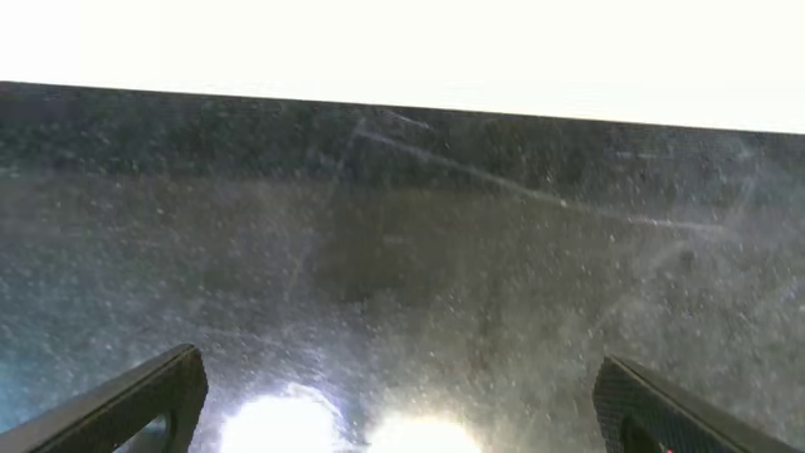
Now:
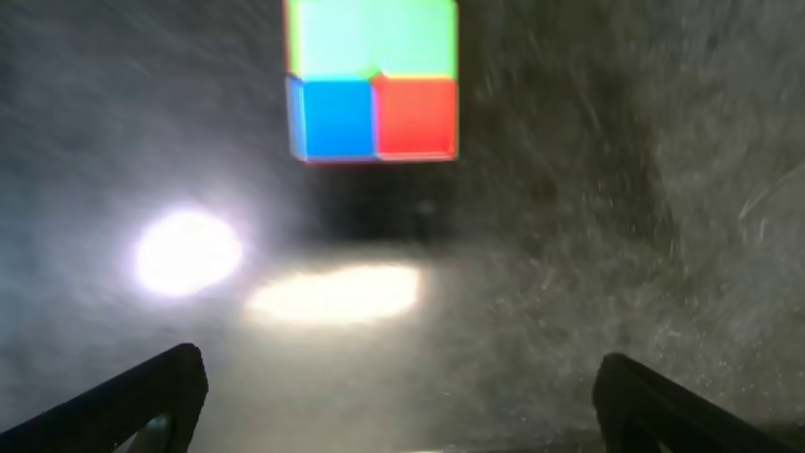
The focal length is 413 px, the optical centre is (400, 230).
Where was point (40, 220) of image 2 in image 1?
out of view
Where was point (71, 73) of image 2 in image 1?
out of view
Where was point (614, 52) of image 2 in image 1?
out of view
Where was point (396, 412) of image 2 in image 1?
out of view
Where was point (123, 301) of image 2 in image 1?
out of view
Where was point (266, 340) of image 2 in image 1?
out of view
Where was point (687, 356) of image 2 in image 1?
out of view
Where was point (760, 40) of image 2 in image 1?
out of view
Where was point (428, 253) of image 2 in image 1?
out of view
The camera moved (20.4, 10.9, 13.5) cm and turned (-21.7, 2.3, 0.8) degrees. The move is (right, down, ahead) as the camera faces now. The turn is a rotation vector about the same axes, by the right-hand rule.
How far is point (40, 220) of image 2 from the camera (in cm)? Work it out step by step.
Same point in image 1: out of view, so can't triangulate
Depth ≈ 16.6 cm
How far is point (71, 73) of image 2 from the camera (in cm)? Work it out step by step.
Same point in image 1: out of view, so can't triangulate
Depth ≈ 15.9 cm
